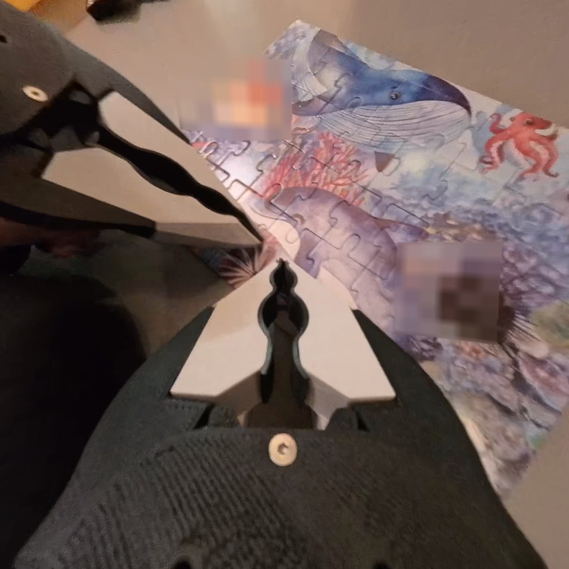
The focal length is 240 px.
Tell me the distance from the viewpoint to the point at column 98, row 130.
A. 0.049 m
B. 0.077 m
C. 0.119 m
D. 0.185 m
C
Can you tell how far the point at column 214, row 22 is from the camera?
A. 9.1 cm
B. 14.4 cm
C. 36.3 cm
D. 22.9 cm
D
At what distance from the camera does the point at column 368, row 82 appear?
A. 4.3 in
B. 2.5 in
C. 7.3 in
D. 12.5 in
C
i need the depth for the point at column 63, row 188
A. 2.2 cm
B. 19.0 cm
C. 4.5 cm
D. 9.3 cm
D
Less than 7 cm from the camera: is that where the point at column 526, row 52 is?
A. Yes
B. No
B
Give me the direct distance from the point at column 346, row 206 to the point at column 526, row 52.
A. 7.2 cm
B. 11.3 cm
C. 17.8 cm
C
